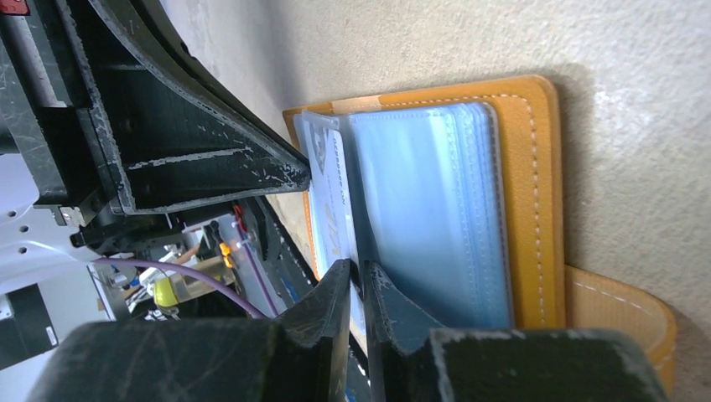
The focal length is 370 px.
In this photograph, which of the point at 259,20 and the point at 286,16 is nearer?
the point at 286,16

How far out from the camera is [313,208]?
7.76 inches

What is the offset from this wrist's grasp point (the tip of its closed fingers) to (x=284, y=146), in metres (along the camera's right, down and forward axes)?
(-0.036, -0.055, 0.027)

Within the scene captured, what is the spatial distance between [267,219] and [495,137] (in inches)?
11.61

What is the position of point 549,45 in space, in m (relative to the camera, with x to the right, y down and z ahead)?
(0.036, -0.031, 0.068)

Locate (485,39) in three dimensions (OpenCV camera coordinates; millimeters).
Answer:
(27, -37, 80)

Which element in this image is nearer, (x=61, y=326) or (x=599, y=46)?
(x=599, y=46)

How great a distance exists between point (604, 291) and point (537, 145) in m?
0.034

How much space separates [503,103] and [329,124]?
0.079 m

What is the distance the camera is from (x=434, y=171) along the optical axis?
0.306 ft

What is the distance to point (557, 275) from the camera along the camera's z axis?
0.079m

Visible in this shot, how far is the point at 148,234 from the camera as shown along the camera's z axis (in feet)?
1.158

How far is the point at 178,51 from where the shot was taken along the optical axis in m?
0.153

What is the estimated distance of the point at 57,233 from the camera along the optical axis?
320 millimetres

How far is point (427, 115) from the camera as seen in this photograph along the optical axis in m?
0.089

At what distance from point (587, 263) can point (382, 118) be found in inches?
2.55

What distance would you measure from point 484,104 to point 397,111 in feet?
0.095

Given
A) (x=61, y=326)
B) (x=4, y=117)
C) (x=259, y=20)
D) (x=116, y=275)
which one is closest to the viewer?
(x=4, y=117)

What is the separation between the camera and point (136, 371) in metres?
0.030

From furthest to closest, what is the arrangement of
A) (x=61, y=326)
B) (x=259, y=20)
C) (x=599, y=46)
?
(x=61, y=326) → (x=259, y=20) → (x=599, y=46)

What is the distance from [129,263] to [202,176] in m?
0.263

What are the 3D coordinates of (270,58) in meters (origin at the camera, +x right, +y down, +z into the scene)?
(-0.051, -0.083, 0.202)

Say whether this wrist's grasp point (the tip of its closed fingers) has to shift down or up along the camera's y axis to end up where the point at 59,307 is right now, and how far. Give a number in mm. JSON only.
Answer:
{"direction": "down", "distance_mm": 261}

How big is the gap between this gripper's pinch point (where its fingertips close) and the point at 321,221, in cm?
4.6

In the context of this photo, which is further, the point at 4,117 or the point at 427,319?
the point at 4,117

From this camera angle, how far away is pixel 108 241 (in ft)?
1.090

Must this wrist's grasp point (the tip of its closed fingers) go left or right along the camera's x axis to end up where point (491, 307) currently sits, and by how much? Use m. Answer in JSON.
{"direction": "right", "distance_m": 0.035}
